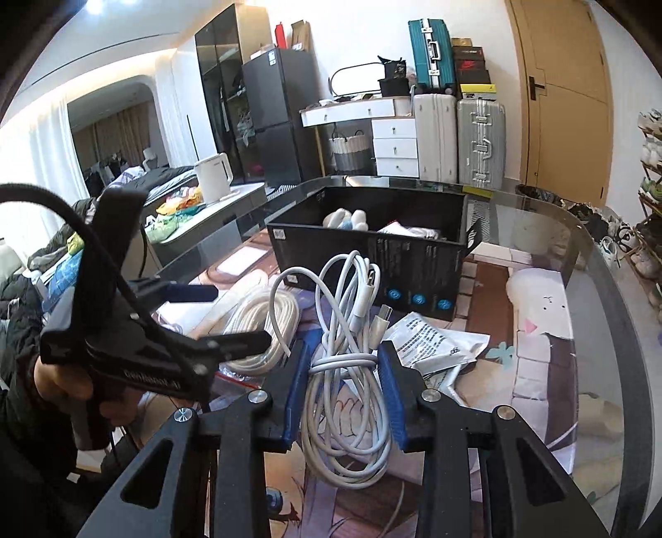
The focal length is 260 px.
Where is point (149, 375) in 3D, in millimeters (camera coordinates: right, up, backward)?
(-102, -47, -98)

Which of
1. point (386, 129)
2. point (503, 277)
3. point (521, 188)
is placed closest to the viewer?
point (503, 277)

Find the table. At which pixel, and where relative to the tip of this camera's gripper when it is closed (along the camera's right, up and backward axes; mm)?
(538, 373), offset (149, -30, -15)

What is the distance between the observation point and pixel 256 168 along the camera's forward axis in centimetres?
256.5

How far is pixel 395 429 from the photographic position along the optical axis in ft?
0.238

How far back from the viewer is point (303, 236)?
0.715 ft

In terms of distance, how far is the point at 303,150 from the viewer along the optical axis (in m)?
2.128

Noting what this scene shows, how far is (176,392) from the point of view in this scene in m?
0.104

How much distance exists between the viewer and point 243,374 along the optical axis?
0.559 ft

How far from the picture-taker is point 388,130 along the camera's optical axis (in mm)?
1657

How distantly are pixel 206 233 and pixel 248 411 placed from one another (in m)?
1.023

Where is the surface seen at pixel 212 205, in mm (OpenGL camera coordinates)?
(-610, 377, -1018)

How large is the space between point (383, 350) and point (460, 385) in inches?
3.56

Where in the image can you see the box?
(372, 243)

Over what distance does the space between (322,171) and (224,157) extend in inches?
57.92

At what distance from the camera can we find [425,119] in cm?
145.3

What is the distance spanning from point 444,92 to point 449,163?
0.555 m

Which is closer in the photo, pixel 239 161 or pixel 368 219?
pixel 368 219

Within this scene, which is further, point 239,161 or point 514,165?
point 239,161
